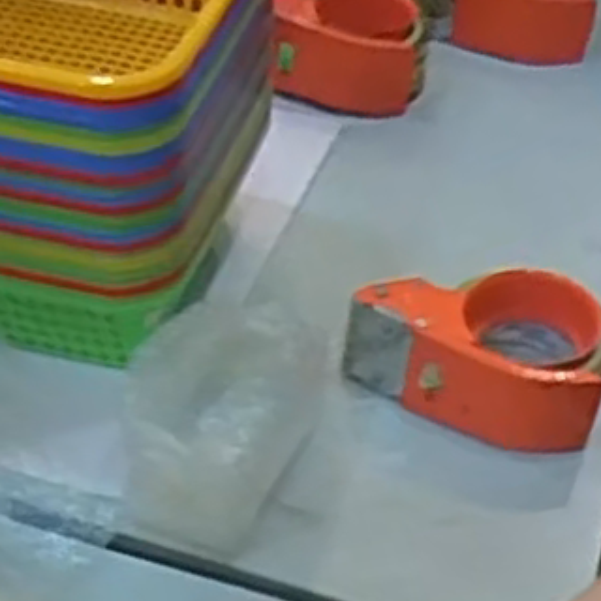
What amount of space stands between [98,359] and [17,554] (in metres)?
0.140

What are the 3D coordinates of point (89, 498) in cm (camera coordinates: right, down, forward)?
(-11.2, 10.5, 65.5)

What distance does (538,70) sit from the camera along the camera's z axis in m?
1.019

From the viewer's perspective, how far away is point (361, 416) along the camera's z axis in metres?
0.719

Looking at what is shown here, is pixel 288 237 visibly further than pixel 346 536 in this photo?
Yes

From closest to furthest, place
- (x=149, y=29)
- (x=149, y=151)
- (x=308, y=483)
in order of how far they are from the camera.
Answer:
(x=149, y=151) → (x=308, y=483) → (x=149, y=29)

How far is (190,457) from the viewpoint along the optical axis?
0.610 metres

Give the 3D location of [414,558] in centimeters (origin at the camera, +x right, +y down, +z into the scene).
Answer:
(5.9, 13.5, 64.2)

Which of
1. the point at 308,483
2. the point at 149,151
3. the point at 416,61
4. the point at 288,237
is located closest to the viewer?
the point at 149,151

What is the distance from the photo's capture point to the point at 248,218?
0.865m

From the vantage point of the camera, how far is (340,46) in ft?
3.066

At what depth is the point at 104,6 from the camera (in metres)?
0.764

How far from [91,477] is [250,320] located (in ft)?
0.403

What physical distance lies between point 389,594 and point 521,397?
0.136 m

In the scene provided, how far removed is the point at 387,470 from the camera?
688 mm

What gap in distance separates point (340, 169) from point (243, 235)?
97 millimetres

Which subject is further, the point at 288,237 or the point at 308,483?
the point at 288,237

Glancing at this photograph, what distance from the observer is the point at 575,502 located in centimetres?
67.5

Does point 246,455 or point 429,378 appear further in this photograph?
point 429,378

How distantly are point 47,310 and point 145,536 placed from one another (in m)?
0.137

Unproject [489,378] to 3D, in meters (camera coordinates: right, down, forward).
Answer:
(0.104, 0.043, 0.679)

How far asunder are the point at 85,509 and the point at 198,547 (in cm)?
6.5

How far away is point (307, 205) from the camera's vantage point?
0.859m
